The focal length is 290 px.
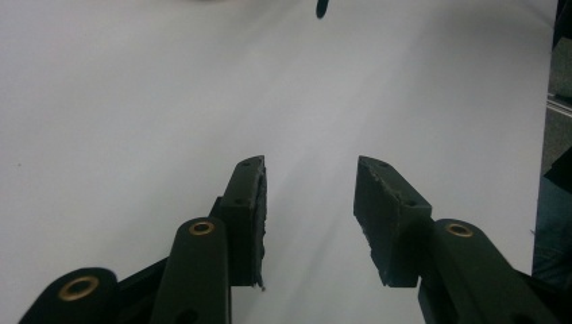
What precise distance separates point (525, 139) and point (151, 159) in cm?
27.6

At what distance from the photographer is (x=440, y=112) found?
231 mm

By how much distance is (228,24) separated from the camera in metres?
0.266

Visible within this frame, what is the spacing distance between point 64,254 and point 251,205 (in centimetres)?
14.9

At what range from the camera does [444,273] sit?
0.197ft

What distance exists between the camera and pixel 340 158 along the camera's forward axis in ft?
0.671

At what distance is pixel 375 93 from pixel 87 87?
224mm

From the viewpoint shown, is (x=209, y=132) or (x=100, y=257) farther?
(x=209, y=132)

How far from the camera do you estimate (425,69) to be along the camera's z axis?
25.4 cm

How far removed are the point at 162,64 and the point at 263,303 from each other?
19.7 centimetres

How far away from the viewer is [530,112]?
238mm

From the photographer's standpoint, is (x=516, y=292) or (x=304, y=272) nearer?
(x=516, y=292)

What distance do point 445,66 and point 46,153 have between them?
31.7 cm

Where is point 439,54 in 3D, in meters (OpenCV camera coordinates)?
(0.139, -0.098, 0.265)

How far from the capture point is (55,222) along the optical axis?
0.171 m

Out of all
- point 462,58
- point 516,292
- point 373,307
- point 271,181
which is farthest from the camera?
point 462,58

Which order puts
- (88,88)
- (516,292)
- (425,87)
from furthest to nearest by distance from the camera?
(425,87) > (88,88) > (516,292)

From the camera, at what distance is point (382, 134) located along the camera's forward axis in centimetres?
21.7

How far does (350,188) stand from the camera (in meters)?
0.193

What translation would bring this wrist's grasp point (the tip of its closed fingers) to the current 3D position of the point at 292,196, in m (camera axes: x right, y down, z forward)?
(-0.006, 0.014, 0.075)

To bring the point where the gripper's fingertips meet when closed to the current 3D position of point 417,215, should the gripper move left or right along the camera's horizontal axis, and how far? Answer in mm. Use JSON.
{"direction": "right", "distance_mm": 23}

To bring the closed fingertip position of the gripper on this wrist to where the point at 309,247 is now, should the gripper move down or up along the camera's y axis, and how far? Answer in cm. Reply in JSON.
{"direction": "down", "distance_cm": 4.3}

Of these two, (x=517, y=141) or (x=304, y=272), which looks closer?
(x=304, y=272)

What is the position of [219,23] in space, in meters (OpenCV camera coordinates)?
(-0.061, -0.127, 0.266)

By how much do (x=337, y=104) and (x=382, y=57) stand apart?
72 millimetres

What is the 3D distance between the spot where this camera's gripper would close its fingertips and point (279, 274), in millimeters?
77

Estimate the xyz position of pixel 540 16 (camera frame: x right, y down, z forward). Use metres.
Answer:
(0.265, -0.152, 0.304)
